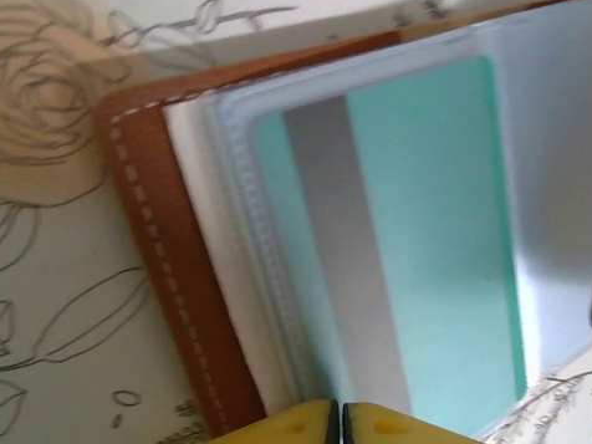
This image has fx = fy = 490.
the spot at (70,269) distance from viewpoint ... 0.073 m
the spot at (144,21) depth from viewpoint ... 0.075 m
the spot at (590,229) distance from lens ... 0.139 m
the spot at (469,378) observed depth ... 0.113 m
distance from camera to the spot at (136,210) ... 0.075 m
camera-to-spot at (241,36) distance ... 0.083 m
